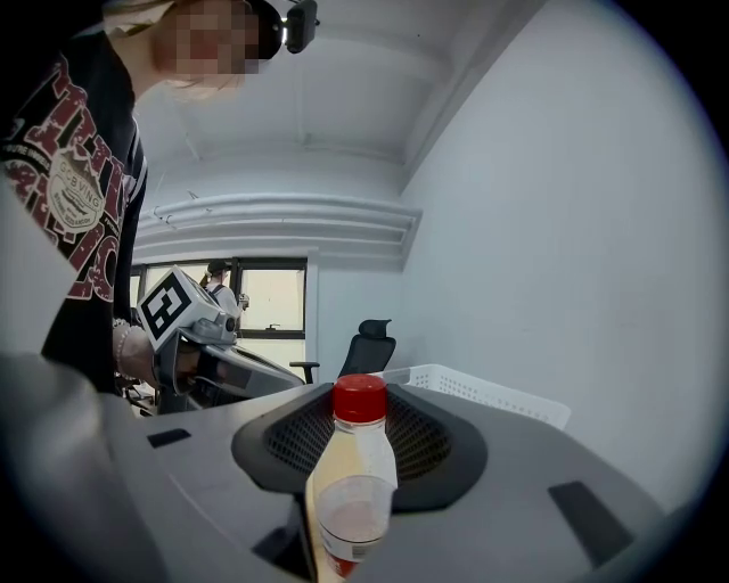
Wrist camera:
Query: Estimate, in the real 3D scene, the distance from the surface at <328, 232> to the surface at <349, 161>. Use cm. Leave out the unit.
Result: 104.3
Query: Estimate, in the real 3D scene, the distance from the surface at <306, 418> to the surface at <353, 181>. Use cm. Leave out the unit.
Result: 223.6
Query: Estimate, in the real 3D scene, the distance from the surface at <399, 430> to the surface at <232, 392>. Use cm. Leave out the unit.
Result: 14.3
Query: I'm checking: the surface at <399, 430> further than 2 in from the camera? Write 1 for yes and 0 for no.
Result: 1
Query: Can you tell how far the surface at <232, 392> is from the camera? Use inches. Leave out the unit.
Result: 4.8
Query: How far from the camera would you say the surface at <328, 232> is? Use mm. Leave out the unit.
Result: 1754
